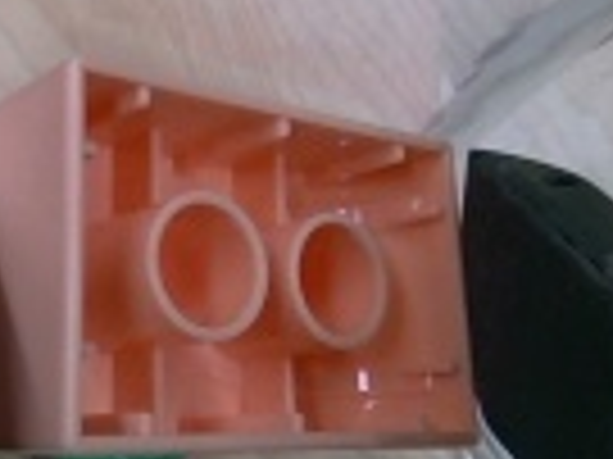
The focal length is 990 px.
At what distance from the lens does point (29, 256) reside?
0.08m

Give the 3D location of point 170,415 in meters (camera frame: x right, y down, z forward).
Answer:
(-0.012, 0.016, 0.087)

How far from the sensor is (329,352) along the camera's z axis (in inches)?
4.00

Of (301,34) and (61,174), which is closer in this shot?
(61,174)

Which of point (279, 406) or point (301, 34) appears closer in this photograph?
point (279, 406)

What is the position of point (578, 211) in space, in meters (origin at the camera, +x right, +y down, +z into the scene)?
(0.024, -0.002, 0.093)

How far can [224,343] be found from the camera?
94 millimetres

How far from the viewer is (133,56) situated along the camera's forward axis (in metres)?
0.24

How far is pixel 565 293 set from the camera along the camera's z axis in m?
0.09

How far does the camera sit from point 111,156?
93mm

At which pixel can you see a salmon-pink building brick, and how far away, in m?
(229, 274), 0.093 m

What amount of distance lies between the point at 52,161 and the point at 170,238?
1.5cm

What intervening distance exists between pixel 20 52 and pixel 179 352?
0.569ft

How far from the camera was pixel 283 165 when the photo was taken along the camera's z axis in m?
0.11

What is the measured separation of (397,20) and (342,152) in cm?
15.7

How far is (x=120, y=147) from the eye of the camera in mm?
93

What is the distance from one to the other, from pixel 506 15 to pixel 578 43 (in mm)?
19

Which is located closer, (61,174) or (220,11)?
(61,174)
